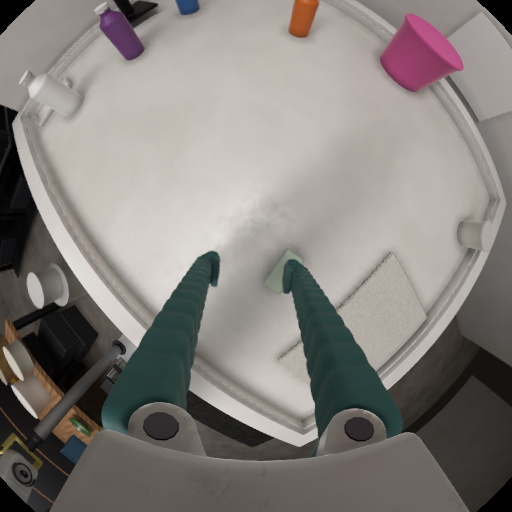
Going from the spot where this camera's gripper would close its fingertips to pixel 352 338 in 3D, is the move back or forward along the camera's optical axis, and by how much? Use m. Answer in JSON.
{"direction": "back", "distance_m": 0.205}

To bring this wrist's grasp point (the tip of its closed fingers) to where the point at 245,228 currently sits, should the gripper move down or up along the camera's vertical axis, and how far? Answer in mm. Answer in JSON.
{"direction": "up", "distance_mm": 83}

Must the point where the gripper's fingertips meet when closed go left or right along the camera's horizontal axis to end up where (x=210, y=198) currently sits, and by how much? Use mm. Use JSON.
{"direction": "left", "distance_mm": 94}

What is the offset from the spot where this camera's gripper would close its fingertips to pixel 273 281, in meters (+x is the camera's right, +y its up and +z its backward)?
(0.044, -0.032, -0.135)

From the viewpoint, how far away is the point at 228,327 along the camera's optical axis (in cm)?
47.7

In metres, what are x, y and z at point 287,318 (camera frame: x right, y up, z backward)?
(0.077, -0.152, -0.477)

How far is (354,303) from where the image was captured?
1.485 feet

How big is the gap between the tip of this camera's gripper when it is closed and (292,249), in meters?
0.177

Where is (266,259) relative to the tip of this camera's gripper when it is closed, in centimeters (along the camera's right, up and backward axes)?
(3.0, 1.5, -15.1)

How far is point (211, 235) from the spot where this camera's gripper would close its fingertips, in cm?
18.1

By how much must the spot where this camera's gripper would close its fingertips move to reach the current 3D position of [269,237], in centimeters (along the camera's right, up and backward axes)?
(3.6, 6.4, -14.4)

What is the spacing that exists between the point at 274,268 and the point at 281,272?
0.017 m

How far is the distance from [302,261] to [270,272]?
7.3cm

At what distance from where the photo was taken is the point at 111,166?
407 mm

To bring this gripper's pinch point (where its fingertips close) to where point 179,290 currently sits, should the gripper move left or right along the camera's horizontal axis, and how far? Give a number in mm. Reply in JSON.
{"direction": "left", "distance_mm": 51}

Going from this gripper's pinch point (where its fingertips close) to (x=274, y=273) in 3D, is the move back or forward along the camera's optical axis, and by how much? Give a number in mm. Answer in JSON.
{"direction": "forward", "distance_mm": 132}

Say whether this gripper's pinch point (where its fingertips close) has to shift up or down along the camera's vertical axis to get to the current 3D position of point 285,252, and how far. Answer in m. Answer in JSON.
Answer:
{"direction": "up", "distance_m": 0.031}

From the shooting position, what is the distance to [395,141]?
0.411 meters

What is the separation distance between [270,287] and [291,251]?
0.296 ft

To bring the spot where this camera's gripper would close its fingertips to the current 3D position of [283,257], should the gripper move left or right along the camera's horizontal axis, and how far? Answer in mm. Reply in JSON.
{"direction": "right", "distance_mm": 65}
